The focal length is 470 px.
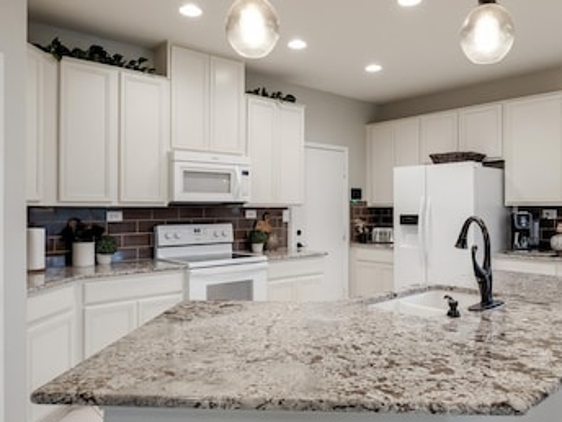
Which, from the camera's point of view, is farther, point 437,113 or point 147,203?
point 437,113

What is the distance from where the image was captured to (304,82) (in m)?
5.08

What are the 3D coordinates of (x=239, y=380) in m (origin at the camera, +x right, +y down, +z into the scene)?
(-0.09, 0.39, 1.10)

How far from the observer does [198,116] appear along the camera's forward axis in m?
3.98

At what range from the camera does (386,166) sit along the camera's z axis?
5.57 metres

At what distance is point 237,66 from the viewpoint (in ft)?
13.9

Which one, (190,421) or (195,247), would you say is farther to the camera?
(195,247)

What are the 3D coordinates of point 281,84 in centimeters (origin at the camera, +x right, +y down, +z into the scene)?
(2, -134, 505)

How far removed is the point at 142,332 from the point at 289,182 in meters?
3.25

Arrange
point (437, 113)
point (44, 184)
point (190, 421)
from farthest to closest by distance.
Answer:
1. point (437, 113)
2. point (44, 184)
3. point (190, 421)

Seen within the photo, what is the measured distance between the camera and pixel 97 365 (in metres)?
1.23

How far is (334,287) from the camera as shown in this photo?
17.8 feet

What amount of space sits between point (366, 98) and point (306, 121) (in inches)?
40.4

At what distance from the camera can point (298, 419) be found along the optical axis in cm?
116

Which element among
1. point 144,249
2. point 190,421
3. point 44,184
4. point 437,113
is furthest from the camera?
point 437,113

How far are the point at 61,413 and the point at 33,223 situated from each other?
1288 millimetres

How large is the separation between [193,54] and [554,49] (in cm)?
305

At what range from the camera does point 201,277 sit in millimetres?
3591

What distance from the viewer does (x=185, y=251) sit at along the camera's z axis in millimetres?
4226

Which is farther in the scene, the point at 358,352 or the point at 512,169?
the point at 512,169

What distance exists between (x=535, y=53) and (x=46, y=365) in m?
4.37

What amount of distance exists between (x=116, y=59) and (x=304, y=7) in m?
1.45

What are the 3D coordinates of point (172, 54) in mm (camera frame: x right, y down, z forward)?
(-854, -1244, 3852)
